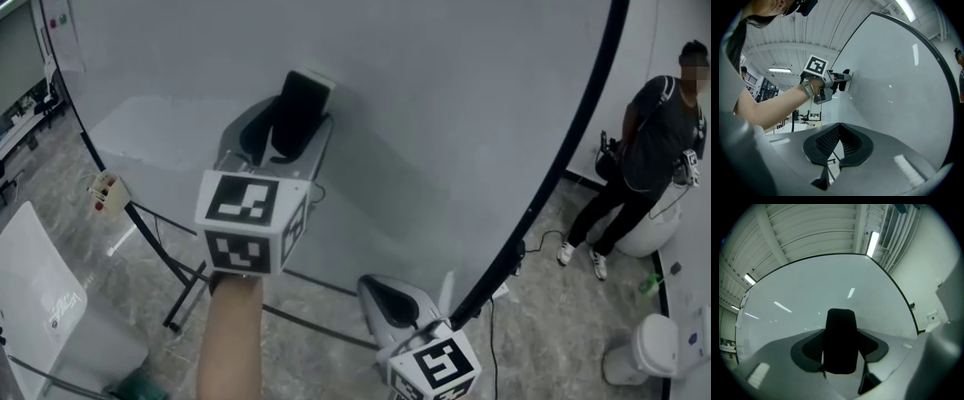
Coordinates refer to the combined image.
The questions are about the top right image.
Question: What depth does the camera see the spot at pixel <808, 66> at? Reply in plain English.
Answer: 14.7 cm, roughly.

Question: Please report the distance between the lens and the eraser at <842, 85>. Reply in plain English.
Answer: Its depth is about 27.3 cm.

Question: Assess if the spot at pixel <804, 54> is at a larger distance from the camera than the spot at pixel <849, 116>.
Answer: Yes.

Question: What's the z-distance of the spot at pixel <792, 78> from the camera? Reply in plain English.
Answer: It's about 218.0 cm away.

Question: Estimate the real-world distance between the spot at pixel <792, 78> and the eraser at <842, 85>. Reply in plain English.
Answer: Somewhere around 317.6 cm.

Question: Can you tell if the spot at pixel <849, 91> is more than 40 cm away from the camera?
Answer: No.

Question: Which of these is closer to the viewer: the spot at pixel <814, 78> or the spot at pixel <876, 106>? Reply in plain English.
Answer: Should be the spot at pixel <876, 106>.

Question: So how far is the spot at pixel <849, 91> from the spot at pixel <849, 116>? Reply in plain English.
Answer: Straight line: 11.2 cm.

